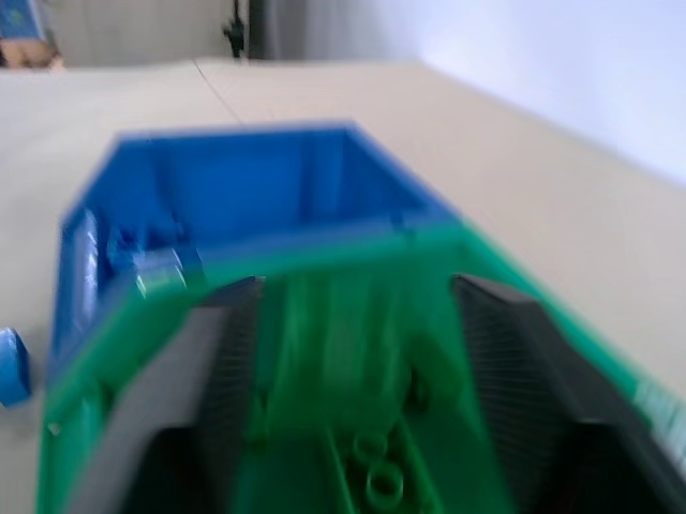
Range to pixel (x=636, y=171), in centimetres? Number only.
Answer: 48.7
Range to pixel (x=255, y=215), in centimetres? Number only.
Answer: 27.8
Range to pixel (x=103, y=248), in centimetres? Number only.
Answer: 20.8
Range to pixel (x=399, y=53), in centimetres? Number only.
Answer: 84.1
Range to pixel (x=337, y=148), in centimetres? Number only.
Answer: 28.1
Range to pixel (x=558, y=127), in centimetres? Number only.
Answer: 58.3
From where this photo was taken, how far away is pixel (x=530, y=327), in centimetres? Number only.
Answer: 7.1
